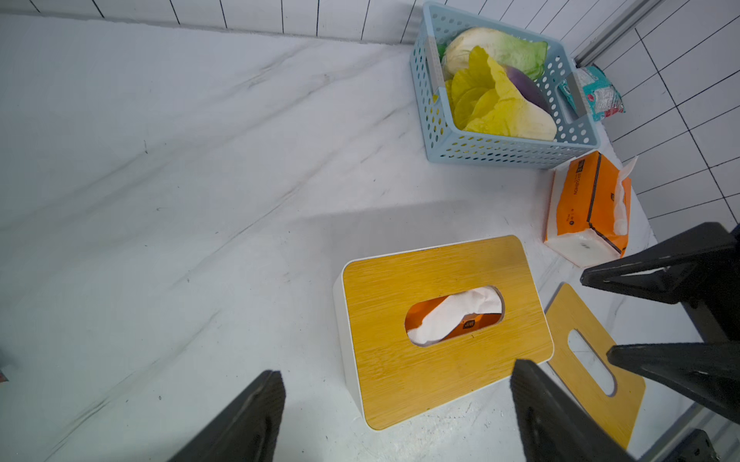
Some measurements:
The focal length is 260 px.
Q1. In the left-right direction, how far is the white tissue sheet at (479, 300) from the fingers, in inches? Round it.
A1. Maybe 4 in right.

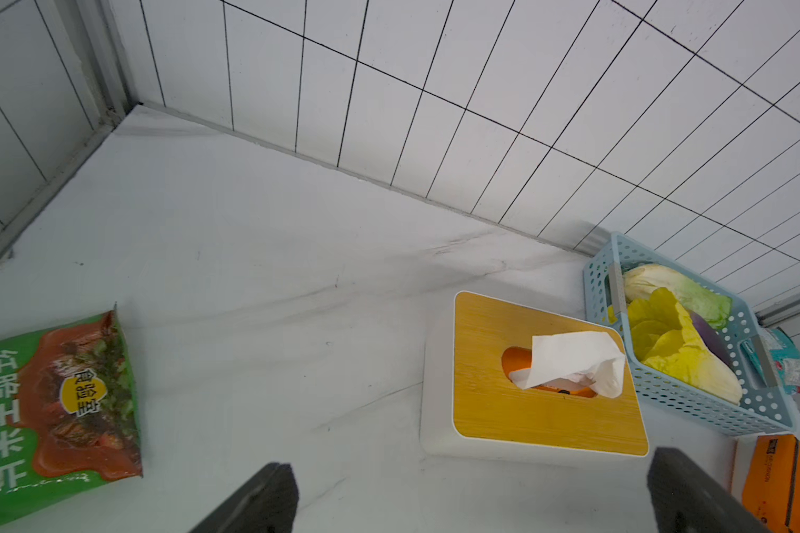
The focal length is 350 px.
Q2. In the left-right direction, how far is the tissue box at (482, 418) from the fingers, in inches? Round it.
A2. Maybe 1 in right.

